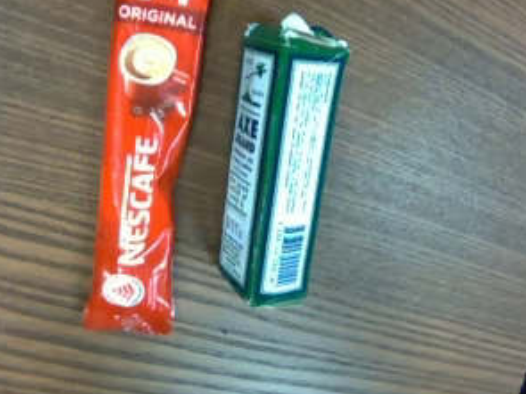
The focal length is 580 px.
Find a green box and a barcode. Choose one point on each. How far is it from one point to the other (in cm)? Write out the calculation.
Green box: pixel (296, 57), depth ~ 18.2 cm
Barcode: pixel (296, 230), depth ~ 20.6 cm
Gap across the image ~ 5.6 cm
Depth gap = 20.6 - 18.2 = 2.4 cm
Distance = sqrt(gap across the image**2 + depth gap**2) = sqrt(5.6**2 + 2.4**2) = 6.1 cm
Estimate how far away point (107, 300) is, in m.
0.215
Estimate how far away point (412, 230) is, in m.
0.272
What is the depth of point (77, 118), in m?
0.199
